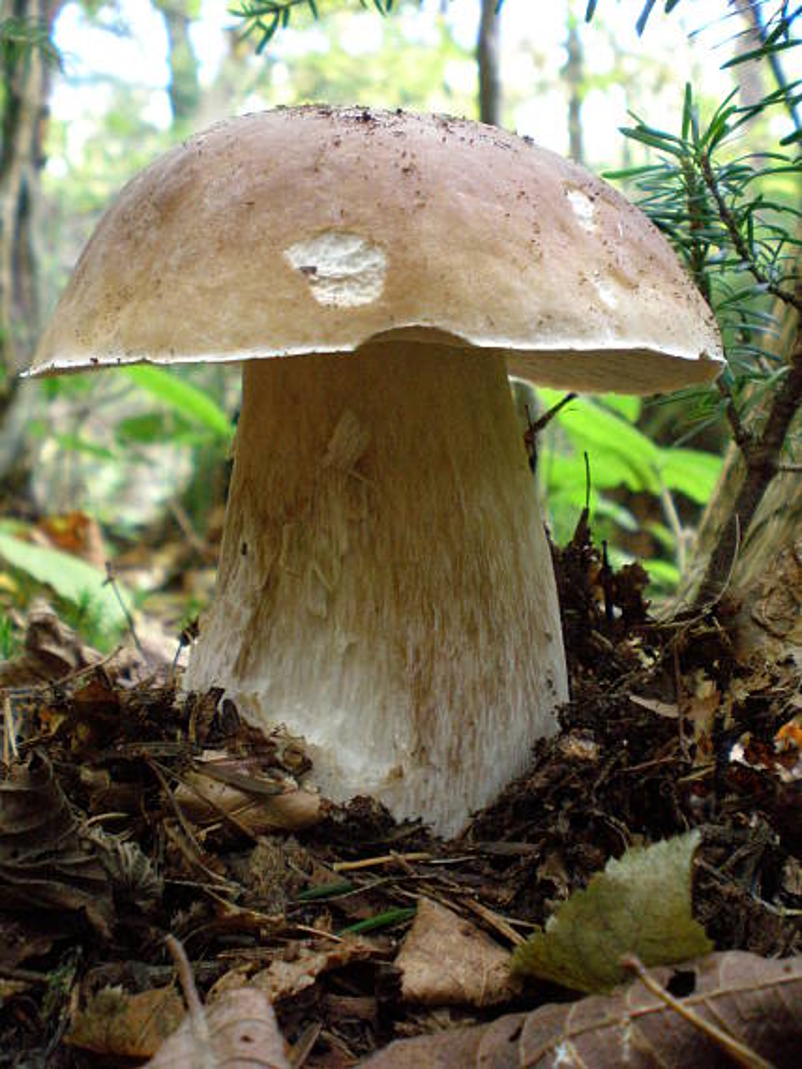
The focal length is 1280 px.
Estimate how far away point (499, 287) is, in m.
0.226
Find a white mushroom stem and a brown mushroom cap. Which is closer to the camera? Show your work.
White mushroom stem: at (388, 578), depth ~ 26.9 cm
Brown mushroom cap: at (381, 254), depth ~ 22.6 cm
Comparison: 22.6 < 26.9
Answer: brown mushroom cap
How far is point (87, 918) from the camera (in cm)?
22.5
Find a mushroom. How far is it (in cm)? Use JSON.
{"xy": [383, 417], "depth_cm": 26.8}
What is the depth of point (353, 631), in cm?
26.9
